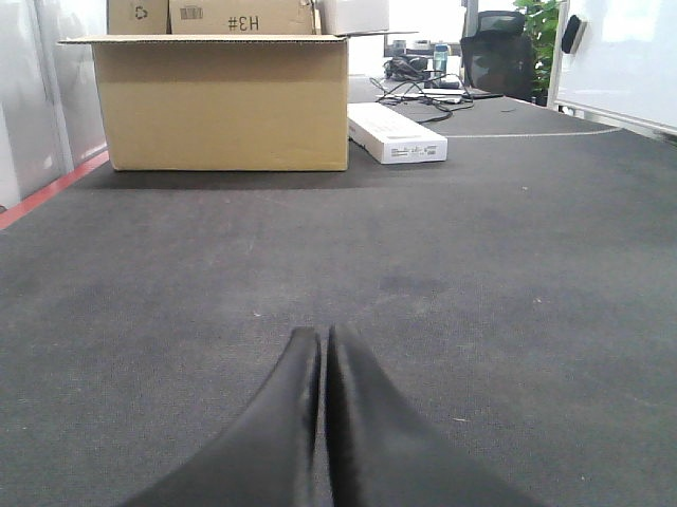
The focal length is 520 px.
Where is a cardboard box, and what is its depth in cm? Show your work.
Position in the image: (194, 102)
Opposite edges: (101, 102), (346, 102)
Size in the image = 346 - 101 = 245 px
Physical size: about 44.1 cm
Depth = focal length * physical size / size in the image = 520 * 44.1 / 245 = 93.6 cm
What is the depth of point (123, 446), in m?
0.341
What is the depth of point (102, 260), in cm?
61.8
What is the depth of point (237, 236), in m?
0.692
